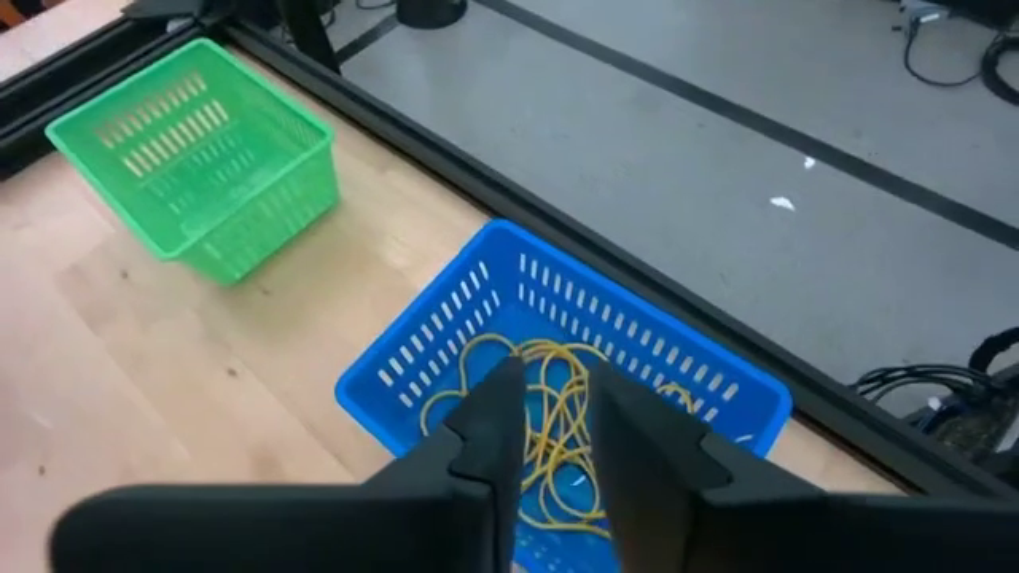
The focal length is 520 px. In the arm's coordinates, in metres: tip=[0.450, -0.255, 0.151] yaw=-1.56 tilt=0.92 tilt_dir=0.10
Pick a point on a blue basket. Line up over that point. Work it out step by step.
Blue basket: at (550, 374)
Going straight down, the gripper lands at: (577, 499)
Offset right in the picture ~ -0.010 m
Offset up in the picture ~ 0.060 m
Picture right, in the arm's axes = (cos(yaw), sin(yaw)) = (cos(-1.56), sin(-1.56)) = (0.011, -1.000)
Picture up, in the arm's axes = (-sin(yaw), cos(yaw)) = (1.000, 0.011)
Move = offset right * picture right + offset up * picture up = -0.010 * (0.011, -1.000) + 0.060 * (1.000, 0.011) = (0.060, 0.011) m
New position = tip + move = (0.450, -0.255) + (0.060, 0.011) = (0.510, -0.244) m
Distance to move = sqrt(0.060**2 + 0.011**2) = 0.061 m
Already lined up (within 0.02 m)? 0.061 >= 0.02, so no
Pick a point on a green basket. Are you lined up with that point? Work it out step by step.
Green basket: at (196, 153)
Going straight down, the gripper lands at: (577, 499)
Offset right in the picture ~ -0.255 m
Offset up in the picture ~ 0.233 m
Picture right, in the arm's axes = (cos(yaw), sin(yaw)) = (cos(-1.56), sin(-1.56)) = (0.011, -1.000)
Picture up, in the arm's axes = (-sin(yaw), cos(yaw)) = (1.000, 0.011)
Move = offset right * picture right + offset up * picture up = -0.255 * (0.011, -1.000) + 0.233 * (1.000, 0.011) = (0.230, 0.258) m
New position = tip + move = (0.450, -0.255) + (0.230, 0.258) = (0.680, 0.003) m
Distance to move = sqrt(0.230**2 + 0.258**2) = 0.346 m
Lined up (within 0.02 m)? 0.346 >= 0.02, so no
